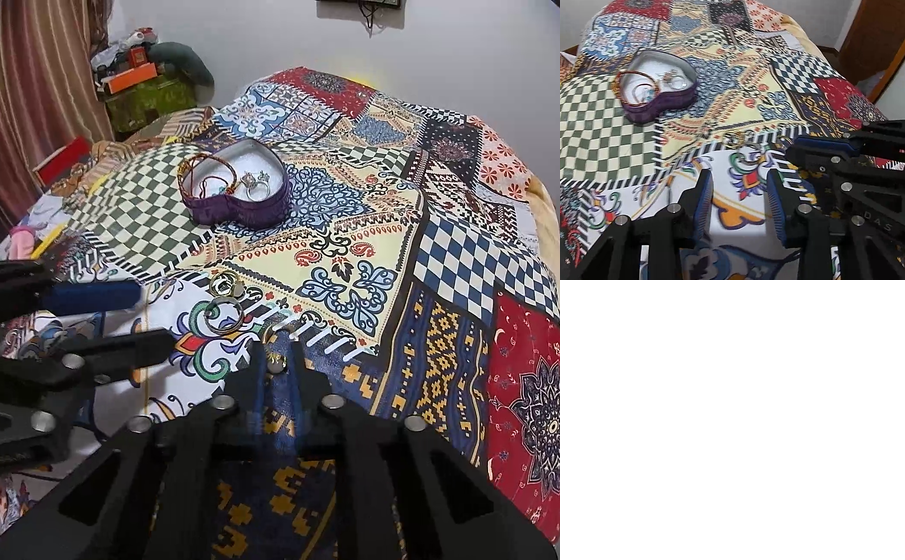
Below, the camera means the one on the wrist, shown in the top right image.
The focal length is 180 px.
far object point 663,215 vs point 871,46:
Point 871,46.
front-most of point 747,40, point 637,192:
Point 637,192.
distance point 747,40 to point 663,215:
42.6 centimeters.
